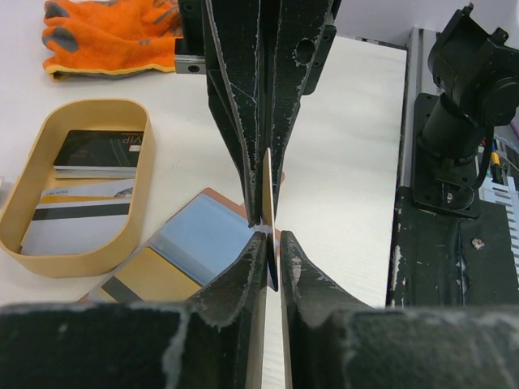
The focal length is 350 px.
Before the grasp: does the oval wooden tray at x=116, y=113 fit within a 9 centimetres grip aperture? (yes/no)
No.
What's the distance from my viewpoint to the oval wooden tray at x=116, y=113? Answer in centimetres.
About 37.9 centimetres from the camera.
